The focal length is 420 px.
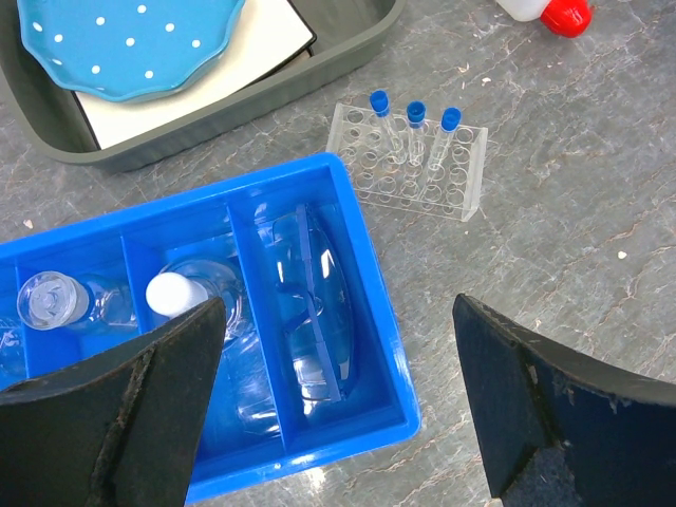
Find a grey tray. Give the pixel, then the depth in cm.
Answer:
[349,53], 34.4 cm

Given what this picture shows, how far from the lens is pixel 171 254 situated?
1.182ft

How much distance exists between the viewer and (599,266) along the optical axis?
35.7 centimetres

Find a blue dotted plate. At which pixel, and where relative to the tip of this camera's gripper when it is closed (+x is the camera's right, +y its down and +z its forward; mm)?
(127, 32), offset (-189, -215, 212)

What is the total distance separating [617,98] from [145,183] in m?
0.454

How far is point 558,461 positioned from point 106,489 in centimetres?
8.5

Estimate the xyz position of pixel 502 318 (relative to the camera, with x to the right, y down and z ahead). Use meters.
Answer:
(0.045, 0.018, 0.118)

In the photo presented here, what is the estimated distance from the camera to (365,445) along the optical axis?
9.90 inches

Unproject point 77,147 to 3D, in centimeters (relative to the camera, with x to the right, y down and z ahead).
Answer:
(-24.3, -9.8, 37.4)

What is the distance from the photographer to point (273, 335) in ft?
1.056

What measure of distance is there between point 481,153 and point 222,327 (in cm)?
27.9

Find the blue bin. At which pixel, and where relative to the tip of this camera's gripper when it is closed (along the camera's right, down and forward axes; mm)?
[372, 275], offset (21, -5, 129)

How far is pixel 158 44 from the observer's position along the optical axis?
357 mm

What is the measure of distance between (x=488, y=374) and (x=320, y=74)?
32.4 centimetres

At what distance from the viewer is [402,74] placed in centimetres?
40.2

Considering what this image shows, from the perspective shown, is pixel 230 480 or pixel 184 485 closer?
pixel 184 485

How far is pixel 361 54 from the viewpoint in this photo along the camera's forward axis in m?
0.373

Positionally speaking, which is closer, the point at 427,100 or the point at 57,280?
the point at 57,280

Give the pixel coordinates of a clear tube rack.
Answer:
(407, 174)

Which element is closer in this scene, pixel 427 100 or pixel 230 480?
pixel 230 480

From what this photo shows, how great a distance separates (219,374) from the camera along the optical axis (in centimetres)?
34.3
